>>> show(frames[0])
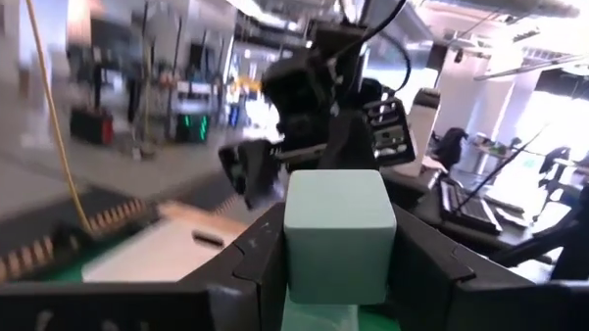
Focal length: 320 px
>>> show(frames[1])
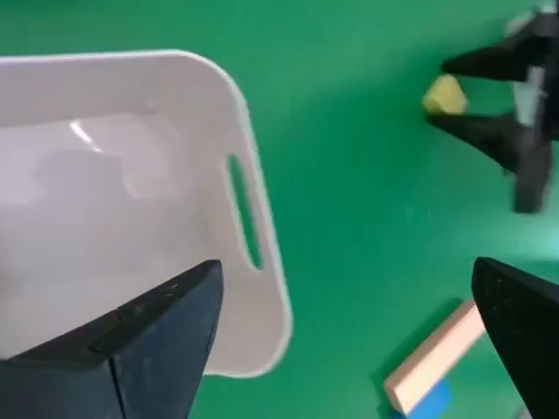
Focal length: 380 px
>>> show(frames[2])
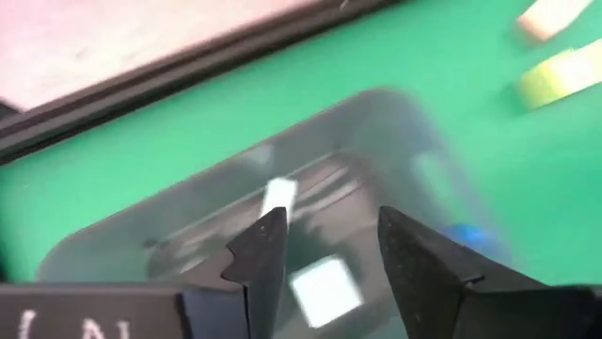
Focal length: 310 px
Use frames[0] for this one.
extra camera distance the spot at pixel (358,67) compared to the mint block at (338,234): 25 centimetres
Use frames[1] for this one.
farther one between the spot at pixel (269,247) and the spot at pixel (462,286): the spot at pixel (462,286)
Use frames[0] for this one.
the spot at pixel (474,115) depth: 444 centimetres
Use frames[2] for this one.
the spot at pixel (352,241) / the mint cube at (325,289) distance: 5 centimetres
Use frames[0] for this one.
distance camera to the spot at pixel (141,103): 422 centimetres
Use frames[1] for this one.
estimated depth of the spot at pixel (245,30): 25 centimetres
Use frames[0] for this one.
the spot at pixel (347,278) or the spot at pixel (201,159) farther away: the spot at pixel (201,159)
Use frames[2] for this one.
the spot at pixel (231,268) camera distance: 6 centimetres
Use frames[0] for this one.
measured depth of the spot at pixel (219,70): 486 centimetres
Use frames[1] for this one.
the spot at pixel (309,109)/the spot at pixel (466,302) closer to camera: the spot at pixel (309,109)
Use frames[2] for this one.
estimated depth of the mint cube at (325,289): 18 centimetres
